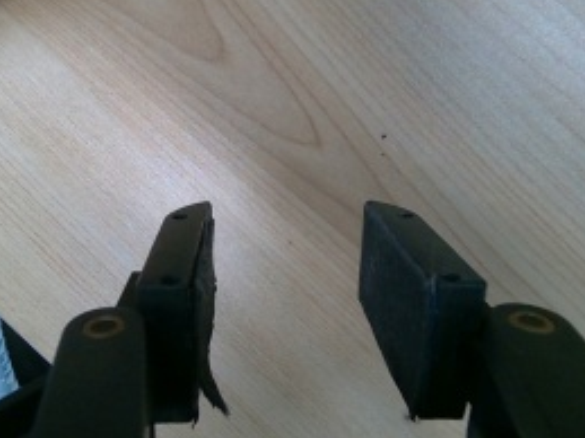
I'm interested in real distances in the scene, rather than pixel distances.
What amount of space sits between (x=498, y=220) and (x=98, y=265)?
0.13 meters

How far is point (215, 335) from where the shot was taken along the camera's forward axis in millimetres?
161

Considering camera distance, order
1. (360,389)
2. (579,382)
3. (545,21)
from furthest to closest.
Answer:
(360,389), (545,21), (579,382)

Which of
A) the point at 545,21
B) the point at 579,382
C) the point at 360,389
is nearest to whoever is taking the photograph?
the point at 579,382

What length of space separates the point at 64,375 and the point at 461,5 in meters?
0.14

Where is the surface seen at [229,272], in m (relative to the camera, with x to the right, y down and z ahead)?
(-0.021, 0.017, 0.157)

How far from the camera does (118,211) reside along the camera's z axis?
0.508 ft

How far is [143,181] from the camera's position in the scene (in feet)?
0.50

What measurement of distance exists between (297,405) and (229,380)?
24 millimetres

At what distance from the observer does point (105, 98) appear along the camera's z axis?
149 millimetres

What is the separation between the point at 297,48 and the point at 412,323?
9.5 centimetres

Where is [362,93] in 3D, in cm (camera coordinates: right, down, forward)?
(2.0, -3.7, 14.7)

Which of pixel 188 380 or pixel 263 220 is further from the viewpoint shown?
pixel 263 220

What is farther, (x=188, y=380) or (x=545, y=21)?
(x=545, y=21)

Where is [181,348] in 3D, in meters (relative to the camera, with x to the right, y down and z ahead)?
(-0.017, 0.020, 0.073)

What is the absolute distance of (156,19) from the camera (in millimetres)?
144

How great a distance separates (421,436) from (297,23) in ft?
0.45

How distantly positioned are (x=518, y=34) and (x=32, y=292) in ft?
0.56

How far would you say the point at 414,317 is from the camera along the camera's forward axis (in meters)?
0.08

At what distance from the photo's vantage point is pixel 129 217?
155mm

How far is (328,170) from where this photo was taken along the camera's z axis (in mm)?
151

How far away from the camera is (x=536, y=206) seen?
0.499 feet
